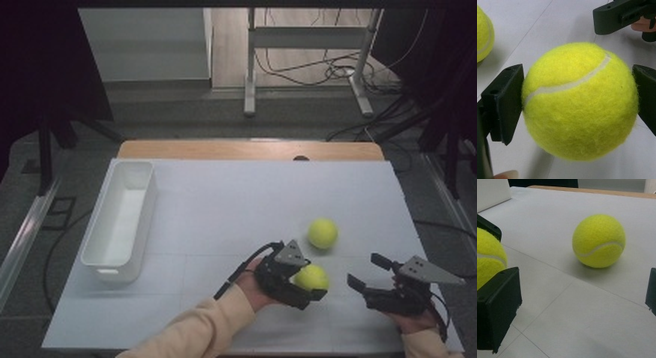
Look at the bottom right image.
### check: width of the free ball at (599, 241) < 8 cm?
Yes.

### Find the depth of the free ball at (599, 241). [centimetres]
17.7 cm.

